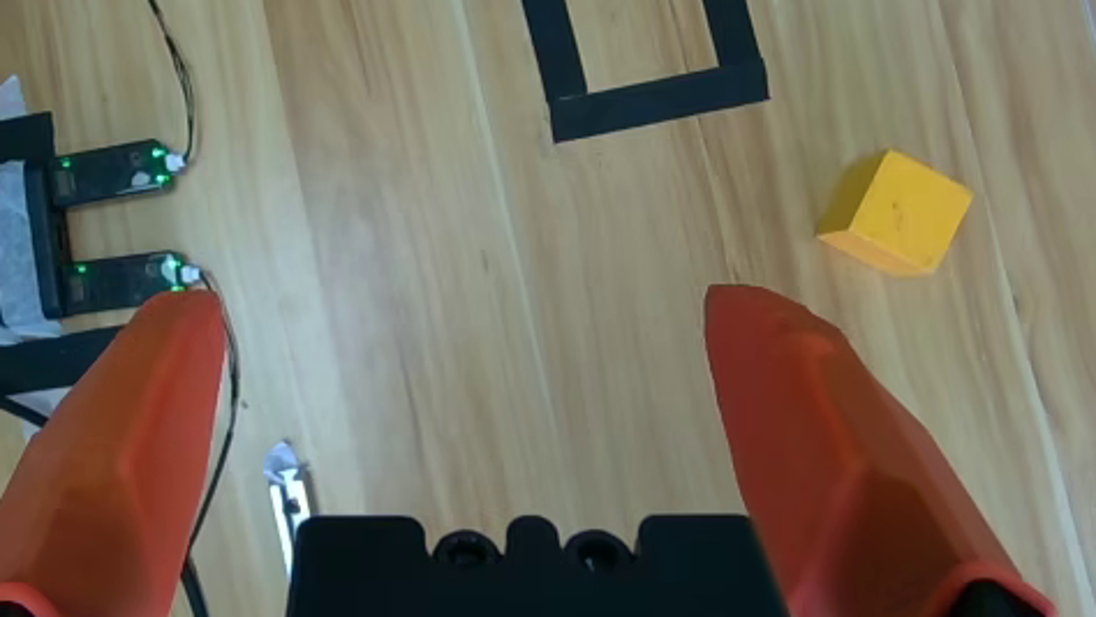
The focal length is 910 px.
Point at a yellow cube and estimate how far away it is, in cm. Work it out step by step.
Position in the image: (895, 216)
Edges: (838, 185), (952, 241)
Span in pixels = √((952 − 838)² + (241 − 185)²) = 127 px
True span ≈ 5.3 cm
Distance = focal length × true span ÷ span in pixels = 910 × 5.3 ÷ 127 = 38.0 cm
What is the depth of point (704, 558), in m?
0.079
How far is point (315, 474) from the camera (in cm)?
41.5
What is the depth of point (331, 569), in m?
0.078
